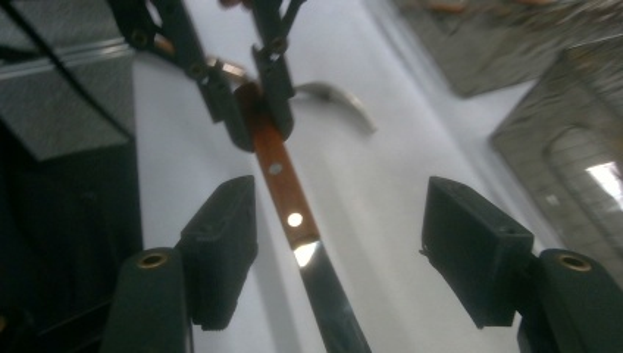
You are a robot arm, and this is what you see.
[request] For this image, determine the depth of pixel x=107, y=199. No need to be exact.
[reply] 27 cm
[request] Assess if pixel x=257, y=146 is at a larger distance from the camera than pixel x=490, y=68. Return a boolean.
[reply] False
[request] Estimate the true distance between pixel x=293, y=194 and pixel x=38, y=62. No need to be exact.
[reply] 137 cm
